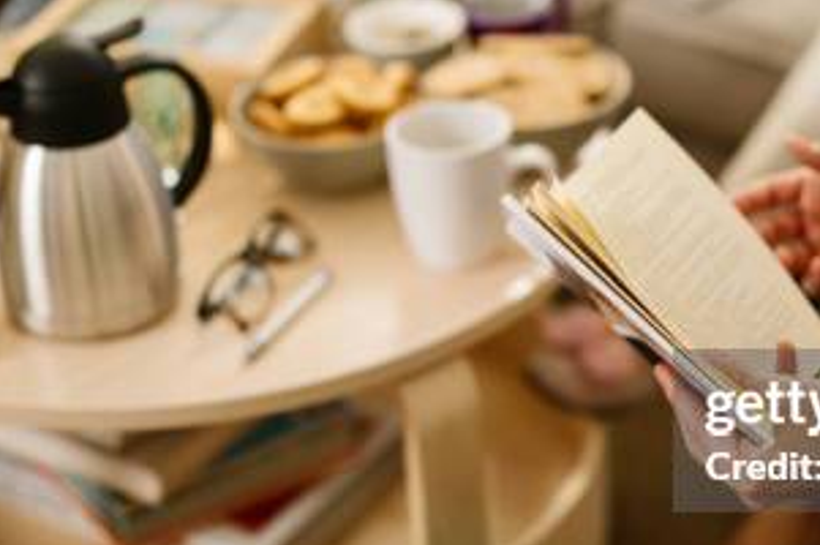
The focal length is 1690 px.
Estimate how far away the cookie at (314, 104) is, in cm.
151.0
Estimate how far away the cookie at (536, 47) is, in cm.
164.4
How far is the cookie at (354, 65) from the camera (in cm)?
159.1
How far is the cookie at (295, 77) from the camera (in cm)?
156.3
